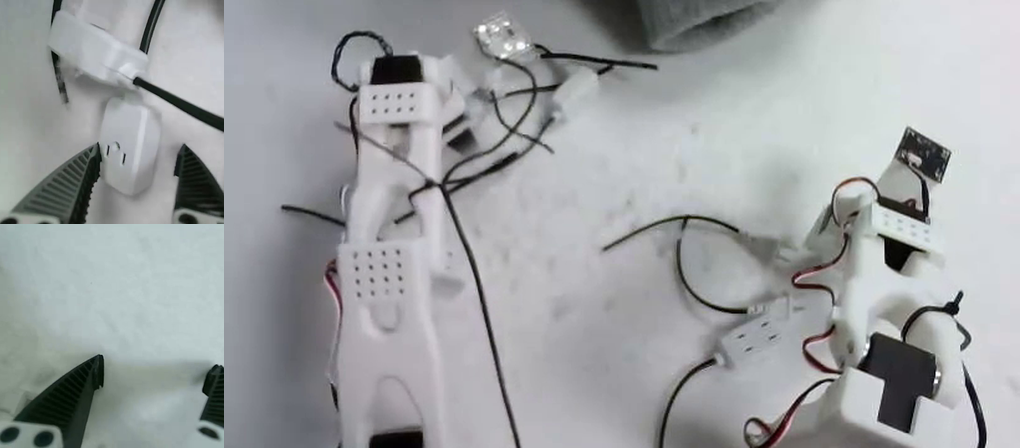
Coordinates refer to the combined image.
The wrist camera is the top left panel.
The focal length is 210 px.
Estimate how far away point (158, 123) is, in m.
0.136
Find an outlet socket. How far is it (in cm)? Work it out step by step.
Location: (128, 135)
Endpoints: (119, 191), (136, 102)
Span in the image = √((136 - 119)² + (191 - 102)²) = 91 px
Real span ≈ 5.8 cm
Depth = focal length × real span / span in the image = 210 × 5.8 / 91 = 13.4 cm
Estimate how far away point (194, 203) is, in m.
0.082
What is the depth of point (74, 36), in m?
0.131
